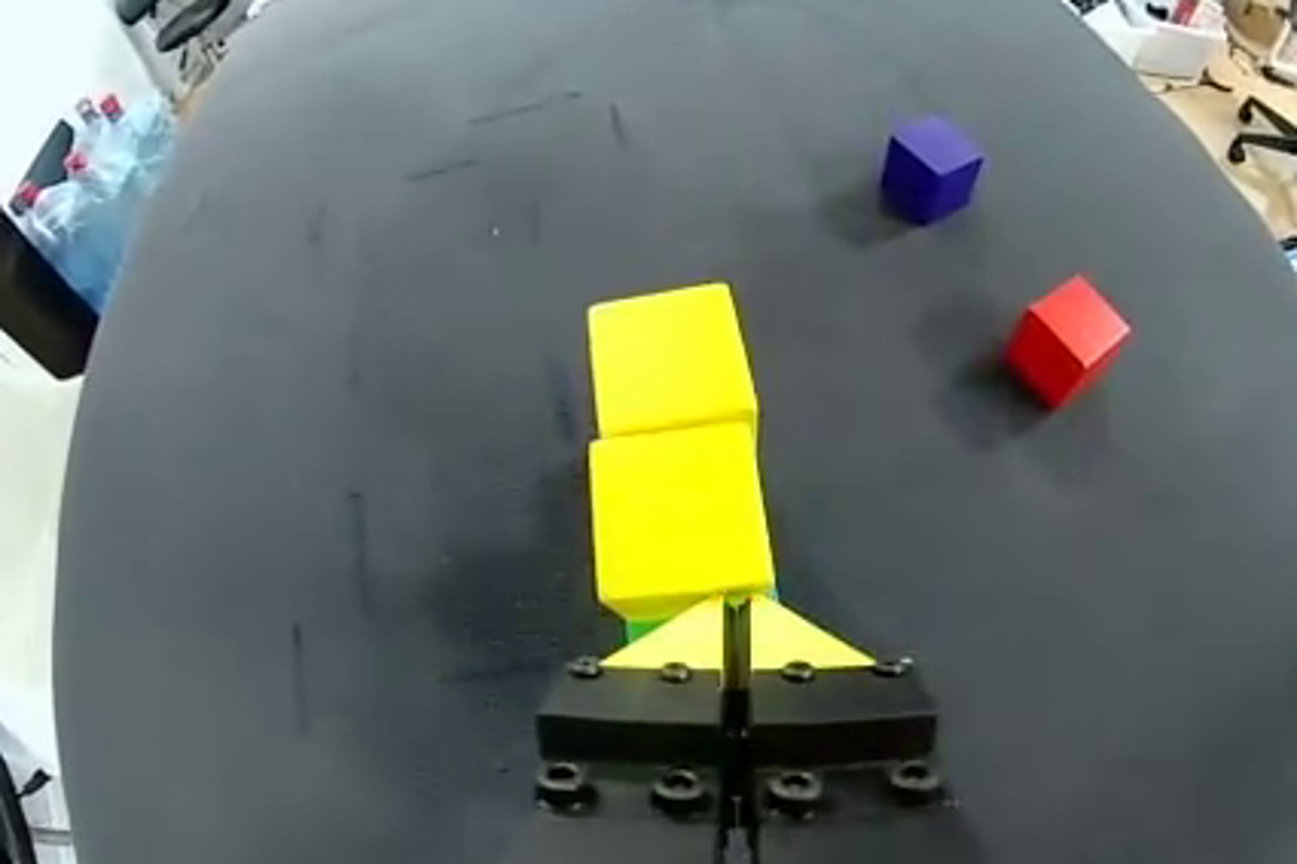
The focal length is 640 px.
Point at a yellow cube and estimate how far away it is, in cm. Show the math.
Pixel: (666, 352)
Edge pixels: (592, 371), (746, 355)
Size in pixels = √((746 − 592)² + (371 − 355)²) = 155 px
Real size ≈ 3.0 cm
Distance = focal length × real size ÷ size in pixels = 640 × 3.0 ÷ 155 = 12.4 cm
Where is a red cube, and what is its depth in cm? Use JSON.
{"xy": [1066, 337], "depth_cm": 19.8}
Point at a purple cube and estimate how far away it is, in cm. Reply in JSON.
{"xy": [932, 163], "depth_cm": 24.1}
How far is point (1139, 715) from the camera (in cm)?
15.6
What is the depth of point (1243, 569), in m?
0.179
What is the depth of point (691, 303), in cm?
13.1
